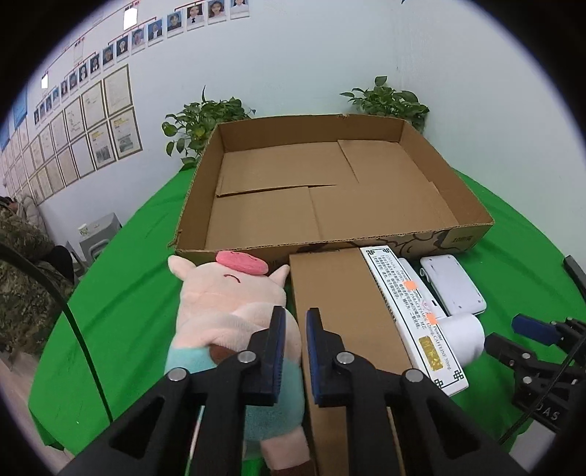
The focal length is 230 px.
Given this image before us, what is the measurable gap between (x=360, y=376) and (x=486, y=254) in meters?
0.413

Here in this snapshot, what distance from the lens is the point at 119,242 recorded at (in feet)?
1.419

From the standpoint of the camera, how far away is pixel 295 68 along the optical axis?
0.981 m

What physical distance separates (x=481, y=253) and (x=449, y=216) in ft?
0.311

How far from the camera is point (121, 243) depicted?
16.86 inches

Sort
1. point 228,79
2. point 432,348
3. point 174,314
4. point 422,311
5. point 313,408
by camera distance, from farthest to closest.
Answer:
1. point 228,79
2. point 174,314
3. point 422,311
4. point 432,348
5. point 313,408

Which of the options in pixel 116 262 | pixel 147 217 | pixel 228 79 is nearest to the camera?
pixel 116 262

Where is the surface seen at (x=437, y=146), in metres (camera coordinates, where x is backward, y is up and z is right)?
(-0.873, 0.455, 0.698)

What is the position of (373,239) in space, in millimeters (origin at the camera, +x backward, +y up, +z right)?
(-232, -1, 86)

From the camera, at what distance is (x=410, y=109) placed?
0.887m

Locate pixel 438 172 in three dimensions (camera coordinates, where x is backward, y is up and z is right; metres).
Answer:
(-0.393, 0.144, 0.305)

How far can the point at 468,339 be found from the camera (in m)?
0.144

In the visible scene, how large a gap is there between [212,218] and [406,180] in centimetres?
37.4

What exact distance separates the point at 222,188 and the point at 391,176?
0.329m

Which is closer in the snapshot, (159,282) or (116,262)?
(159,282)

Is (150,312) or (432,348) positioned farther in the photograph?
(150,312)

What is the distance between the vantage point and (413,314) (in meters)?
0.157

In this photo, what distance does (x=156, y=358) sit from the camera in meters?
0.203

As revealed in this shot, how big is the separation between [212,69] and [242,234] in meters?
1.185

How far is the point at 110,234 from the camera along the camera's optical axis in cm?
106.4

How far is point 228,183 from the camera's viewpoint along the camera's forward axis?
0.399m

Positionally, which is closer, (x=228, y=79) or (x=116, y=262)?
(x=116, y=262)

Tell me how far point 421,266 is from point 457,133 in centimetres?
82.9
